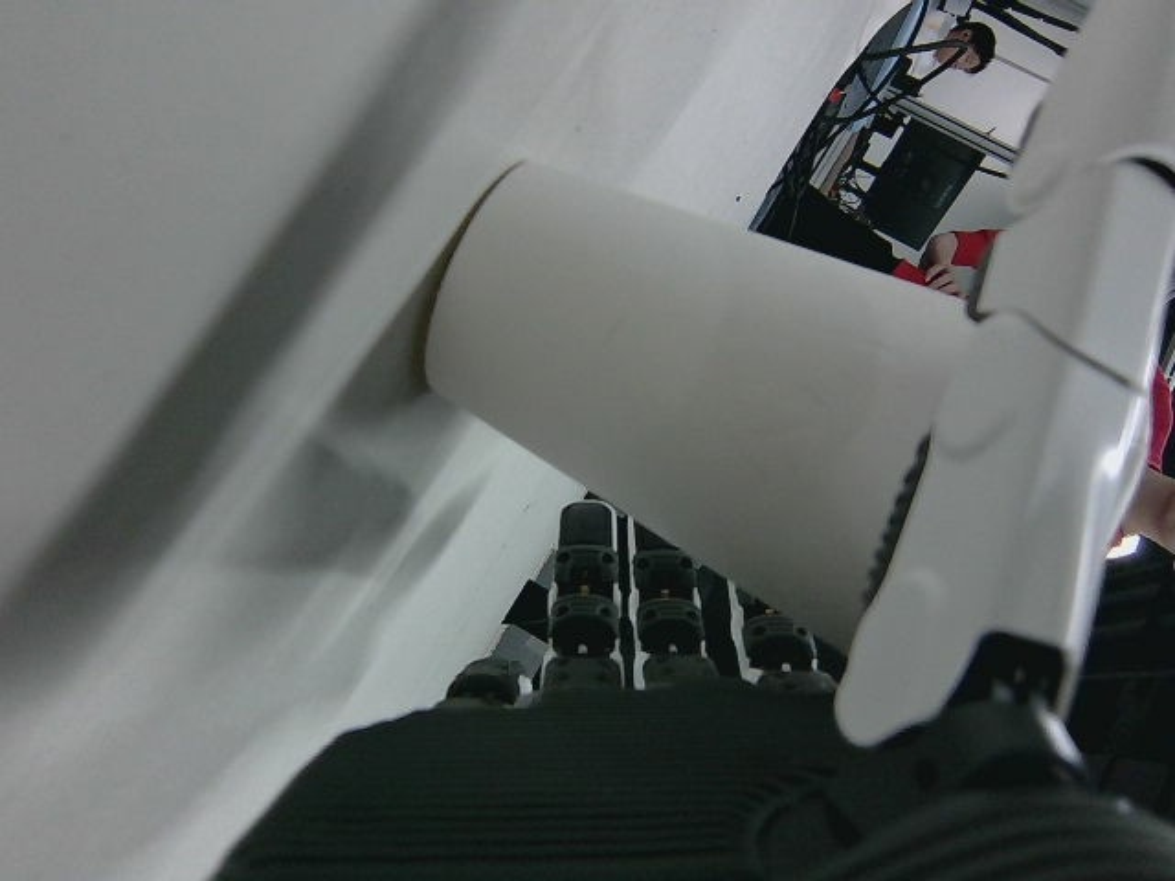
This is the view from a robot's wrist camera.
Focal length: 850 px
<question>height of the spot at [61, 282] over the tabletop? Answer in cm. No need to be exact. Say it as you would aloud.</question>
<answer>zero centimetres</answer>
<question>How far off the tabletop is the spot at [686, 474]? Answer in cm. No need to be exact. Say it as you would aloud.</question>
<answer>six centimetres</answer>
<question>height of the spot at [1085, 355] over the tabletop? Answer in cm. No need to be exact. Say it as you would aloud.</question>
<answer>eight centimetres</answer>
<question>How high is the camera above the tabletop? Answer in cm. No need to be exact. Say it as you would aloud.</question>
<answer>six centimetres</answer>
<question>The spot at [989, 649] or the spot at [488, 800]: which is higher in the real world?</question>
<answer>the spot at [989, 649]</answer>
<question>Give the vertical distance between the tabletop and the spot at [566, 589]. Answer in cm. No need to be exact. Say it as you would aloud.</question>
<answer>five centimetres</answer>
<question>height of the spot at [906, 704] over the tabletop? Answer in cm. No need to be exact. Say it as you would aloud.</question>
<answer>eight centimetres</answer>
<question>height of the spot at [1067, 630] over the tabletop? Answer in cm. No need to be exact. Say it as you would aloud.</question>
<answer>nine centimetres</answer>
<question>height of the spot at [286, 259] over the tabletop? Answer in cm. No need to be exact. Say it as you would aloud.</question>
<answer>zero centimetres</answer>
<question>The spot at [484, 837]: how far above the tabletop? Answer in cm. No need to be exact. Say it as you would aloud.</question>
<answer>six centimetres</answer>
